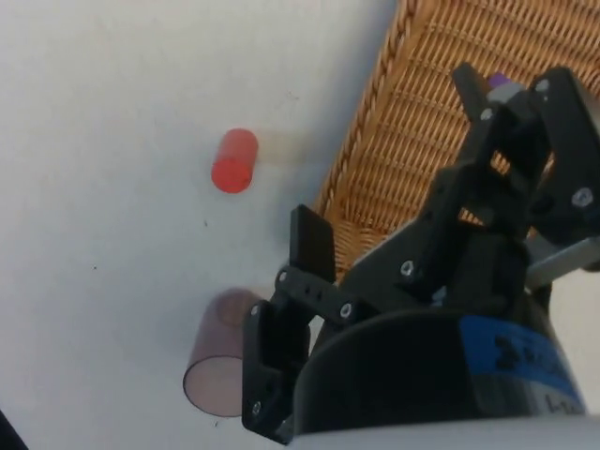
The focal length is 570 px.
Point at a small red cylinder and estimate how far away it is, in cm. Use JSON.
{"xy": [238, 149], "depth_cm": 41.3}
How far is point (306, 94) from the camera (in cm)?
43.4
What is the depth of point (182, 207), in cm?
48.6
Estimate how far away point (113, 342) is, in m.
0.566
